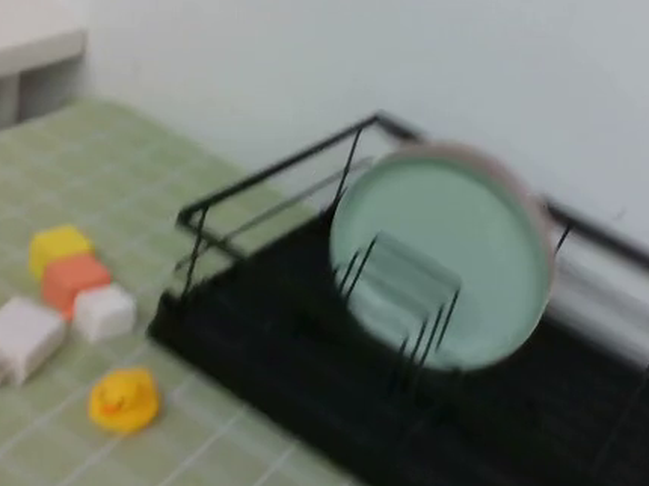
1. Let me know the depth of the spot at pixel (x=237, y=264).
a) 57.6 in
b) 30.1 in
b
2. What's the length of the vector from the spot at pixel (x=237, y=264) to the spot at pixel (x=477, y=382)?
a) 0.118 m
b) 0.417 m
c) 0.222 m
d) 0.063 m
c
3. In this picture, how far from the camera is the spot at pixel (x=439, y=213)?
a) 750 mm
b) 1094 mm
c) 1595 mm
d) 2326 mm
a
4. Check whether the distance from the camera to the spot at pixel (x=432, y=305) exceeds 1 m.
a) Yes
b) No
b
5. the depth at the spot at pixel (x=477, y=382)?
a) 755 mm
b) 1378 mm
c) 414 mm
a
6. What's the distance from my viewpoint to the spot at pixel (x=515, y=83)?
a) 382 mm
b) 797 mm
b
